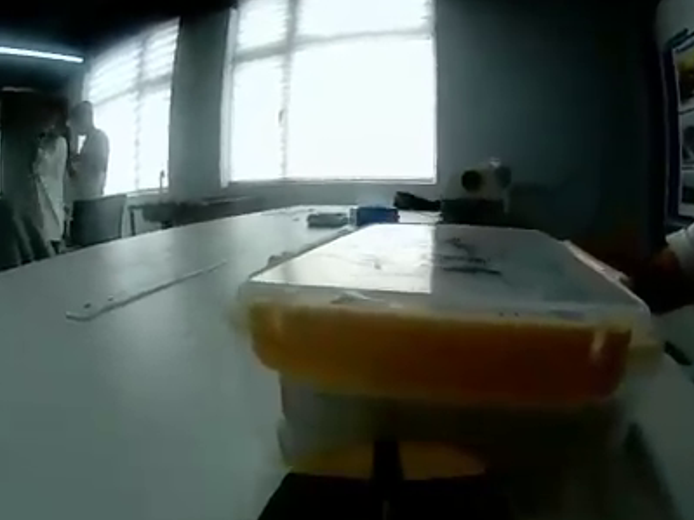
(1) At what distance from the camera does the box at x=444, y=340 appear?
a) 4 cm
b) 10 cm
c) 7 cm
Solution: b
(2) I need to know: is the spot at pixel x=467, y=364 nearer the camera than the spot at pixel x=536, y=491 is?
a) No
b) Yes
Solution: b
(3) Say the depth of the spot at pixel x=621, y=131.
a) 120 cm
b) 289 cm
c) 186 cm
Solution: c
(4) So how far away from us is the spot at pixel x=467, y=353 in this picture?
a) 19 cm
b) 10 cm
Solution: b
(5) Find out if the spot at pixel x=113, y=160 is farther than 800 cm from the camera
a) Yes
b) No
Solution: b
(6) From the camera, how far is the spot at pixel x=213, y=432?
a) 58 cm
b) 33 cm
c) 18 cm
Solution: c
(7) How far away does the spot at pixel x=467, y=40 sit from the point where this was shot?
a) 470 cm
b) 217 cm
c) 1015 cm
Solution: b
